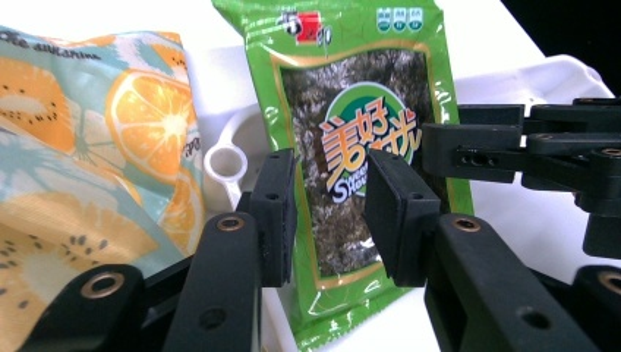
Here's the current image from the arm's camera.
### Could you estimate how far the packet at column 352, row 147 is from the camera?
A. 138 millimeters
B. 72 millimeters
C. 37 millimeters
A

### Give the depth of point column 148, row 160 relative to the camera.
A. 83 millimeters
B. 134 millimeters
B

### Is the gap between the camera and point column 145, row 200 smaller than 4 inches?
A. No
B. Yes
A

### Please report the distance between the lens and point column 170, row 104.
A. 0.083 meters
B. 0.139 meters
B

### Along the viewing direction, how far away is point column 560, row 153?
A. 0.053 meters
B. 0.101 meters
B

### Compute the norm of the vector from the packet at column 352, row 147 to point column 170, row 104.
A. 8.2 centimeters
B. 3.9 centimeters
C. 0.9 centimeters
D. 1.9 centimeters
A

